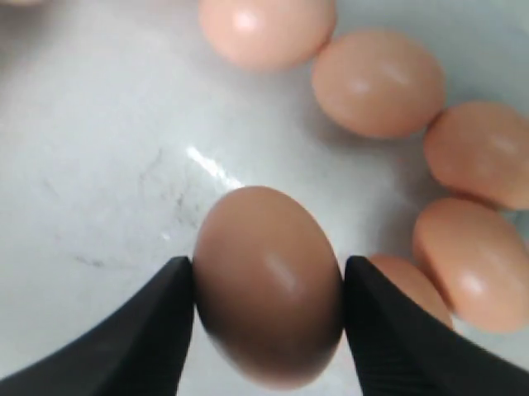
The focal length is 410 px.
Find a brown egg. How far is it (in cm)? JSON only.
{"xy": [269, 278], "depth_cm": 10.1}
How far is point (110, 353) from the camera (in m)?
0.071
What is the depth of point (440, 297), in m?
0.159
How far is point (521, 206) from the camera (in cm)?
17.7
